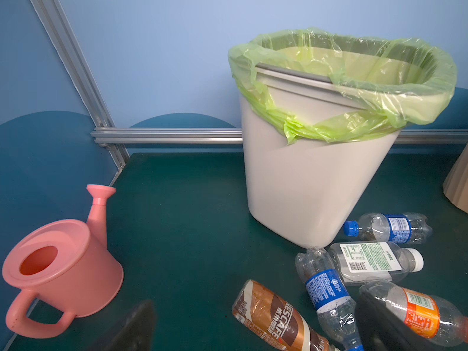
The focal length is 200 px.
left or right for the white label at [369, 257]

Right.

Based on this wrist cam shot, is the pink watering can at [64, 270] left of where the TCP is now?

Yes.

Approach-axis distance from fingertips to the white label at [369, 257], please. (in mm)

206 mm.

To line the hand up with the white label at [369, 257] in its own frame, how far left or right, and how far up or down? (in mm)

Right by 214 mm and down by 170 mm.

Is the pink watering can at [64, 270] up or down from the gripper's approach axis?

Down.

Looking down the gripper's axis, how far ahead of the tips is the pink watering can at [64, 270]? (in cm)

12.2 cm.

